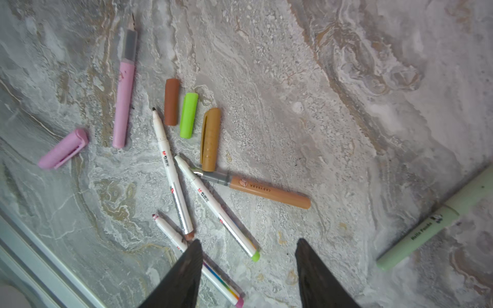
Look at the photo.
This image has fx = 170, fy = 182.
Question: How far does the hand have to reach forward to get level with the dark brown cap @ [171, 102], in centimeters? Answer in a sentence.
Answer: Only counting the approach direction, the dark brown cap @ [171, 102] is forward of the fingertip plane by 10.7 cm.

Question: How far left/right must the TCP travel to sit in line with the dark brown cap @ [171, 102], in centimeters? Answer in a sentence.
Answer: The TCP must translate sideways to align with the dark brown cap @ [171, 102], by 7.5 cm left.

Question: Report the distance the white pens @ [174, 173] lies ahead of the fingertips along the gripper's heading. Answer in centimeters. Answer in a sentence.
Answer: Only counting the approach direction, the white pens @ [174, 173] is forward of the fingertip plane by 8.5 cm.

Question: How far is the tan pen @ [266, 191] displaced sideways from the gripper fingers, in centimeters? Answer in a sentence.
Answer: Laterally, the tan pen @ [266, 191] lies away from the gripper tips by 1.8 cm right.

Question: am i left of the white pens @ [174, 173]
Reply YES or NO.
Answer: NO

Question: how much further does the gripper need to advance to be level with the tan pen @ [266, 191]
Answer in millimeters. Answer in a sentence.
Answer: The approach depth from the fingertips to the tan pen @ [266, 191] is about 71 mm.

